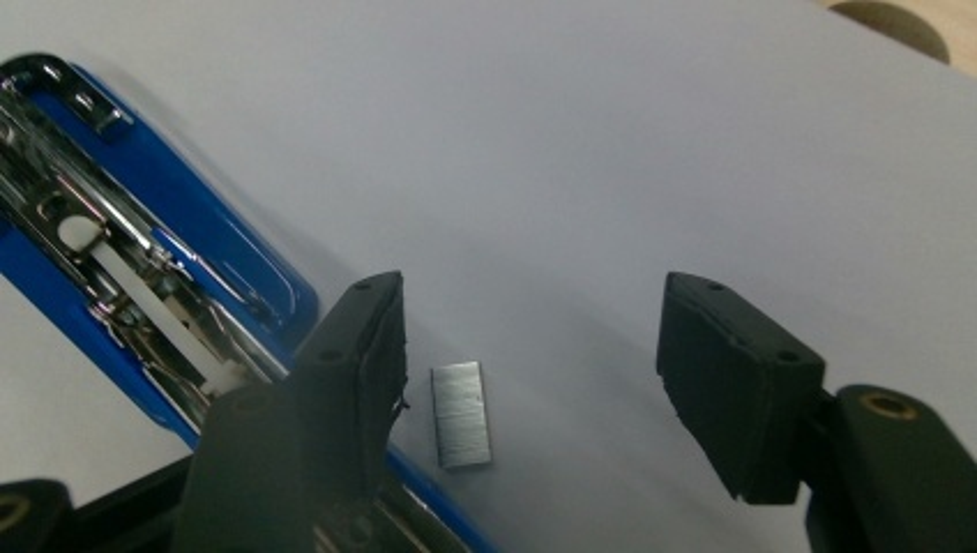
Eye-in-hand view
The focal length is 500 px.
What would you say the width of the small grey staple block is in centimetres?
1.2 cm
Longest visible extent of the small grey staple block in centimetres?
2.5 cm
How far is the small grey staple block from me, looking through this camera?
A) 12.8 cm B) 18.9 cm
A)
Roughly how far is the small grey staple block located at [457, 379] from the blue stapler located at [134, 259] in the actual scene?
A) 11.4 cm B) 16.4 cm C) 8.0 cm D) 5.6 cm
C)
